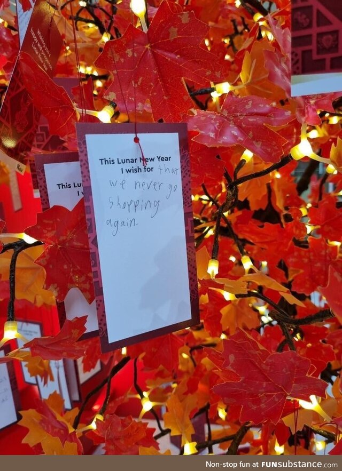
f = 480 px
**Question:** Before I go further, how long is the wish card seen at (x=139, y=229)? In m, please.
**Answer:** 0.15

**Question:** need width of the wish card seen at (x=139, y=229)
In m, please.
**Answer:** 0.07

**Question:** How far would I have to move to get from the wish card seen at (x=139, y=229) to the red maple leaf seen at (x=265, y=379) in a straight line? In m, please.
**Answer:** 0.14

